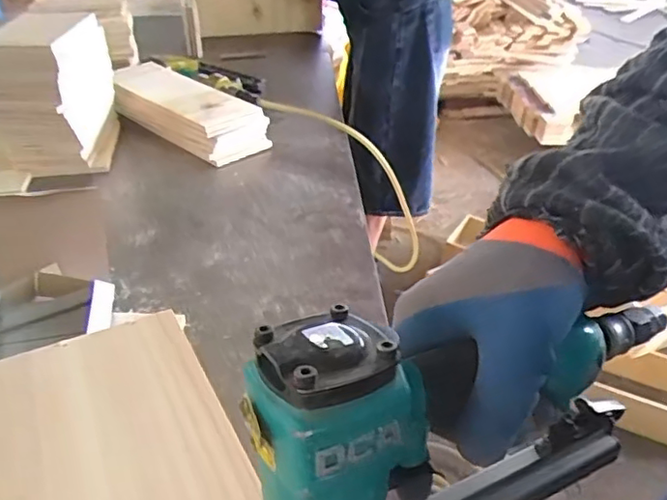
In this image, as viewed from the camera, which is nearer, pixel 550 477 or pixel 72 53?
pixel 550 477

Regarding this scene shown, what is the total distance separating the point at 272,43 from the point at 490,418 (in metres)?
1.43

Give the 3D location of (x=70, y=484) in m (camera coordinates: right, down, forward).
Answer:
(-0.165, 0.147, 0.380)

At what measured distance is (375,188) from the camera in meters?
1.64

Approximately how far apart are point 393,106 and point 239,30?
0.51 m

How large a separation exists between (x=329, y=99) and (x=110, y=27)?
0.57 meters

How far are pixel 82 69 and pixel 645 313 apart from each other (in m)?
1.01

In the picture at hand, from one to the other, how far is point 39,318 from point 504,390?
0.53m

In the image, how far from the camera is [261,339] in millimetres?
248

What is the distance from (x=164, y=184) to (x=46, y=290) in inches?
12.00

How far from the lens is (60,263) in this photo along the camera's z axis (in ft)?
2.27

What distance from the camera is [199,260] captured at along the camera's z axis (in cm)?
79.0

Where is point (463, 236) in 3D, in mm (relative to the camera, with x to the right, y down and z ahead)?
(452, -45, 2110)

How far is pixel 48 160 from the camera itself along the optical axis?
37.62 inches

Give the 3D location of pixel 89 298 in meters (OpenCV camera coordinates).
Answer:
(-0.265, 0.053, 0.657)

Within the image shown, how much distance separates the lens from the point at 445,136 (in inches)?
113.08

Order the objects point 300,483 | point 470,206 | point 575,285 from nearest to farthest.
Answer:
point 300,483, point 575,285, point 470,206

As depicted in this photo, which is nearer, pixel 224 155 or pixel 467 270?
pixel 467 270

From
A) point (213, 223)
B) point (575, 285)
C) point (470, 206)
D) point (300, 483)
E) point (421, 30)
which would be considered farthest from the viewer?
point (470, 206)

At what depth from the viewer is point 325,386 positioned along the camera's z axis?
22.1 cm

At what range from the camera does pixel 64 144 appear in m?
0.94

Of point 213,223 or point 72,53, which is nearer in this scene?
point 213,223

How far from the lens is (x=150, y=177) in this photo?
942 mm
